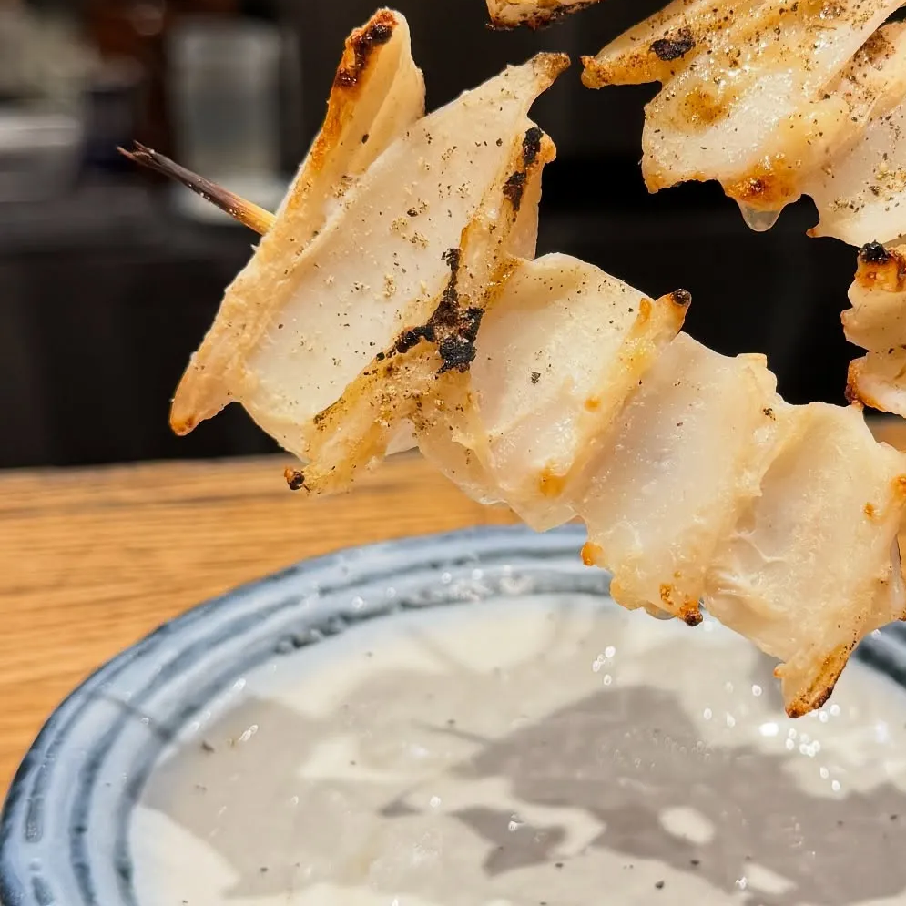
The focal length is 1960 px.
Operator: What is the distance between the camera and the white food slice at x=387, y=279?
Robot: about 197 mm
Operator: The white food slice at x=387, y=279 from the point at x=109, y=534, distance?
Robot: about 63 mm
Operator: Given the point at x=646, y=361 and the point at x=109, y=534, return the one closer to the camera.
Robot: the point at x=646, y=361
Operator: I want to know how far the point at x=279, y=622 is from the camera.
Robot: about 216 mm
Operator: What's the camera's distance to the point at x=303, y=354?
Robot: about 197 mm
